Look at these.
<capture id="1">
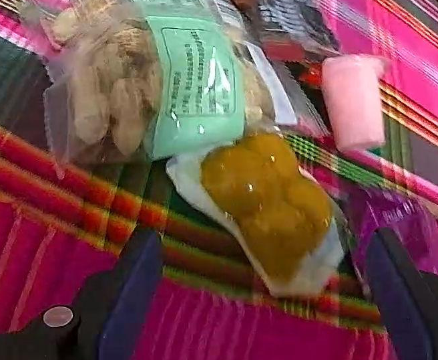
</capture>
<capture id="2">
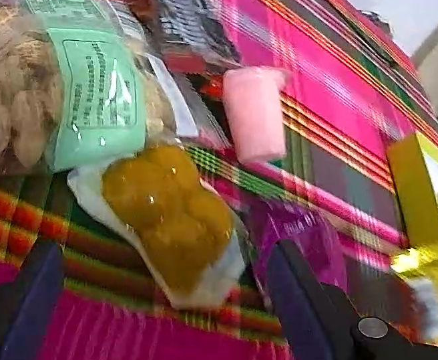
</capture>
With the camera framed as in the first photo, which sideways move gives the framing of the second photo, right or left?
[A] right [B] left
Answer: A
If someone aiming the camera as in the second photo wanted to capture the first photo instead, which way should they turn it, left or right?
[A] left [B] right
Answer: A
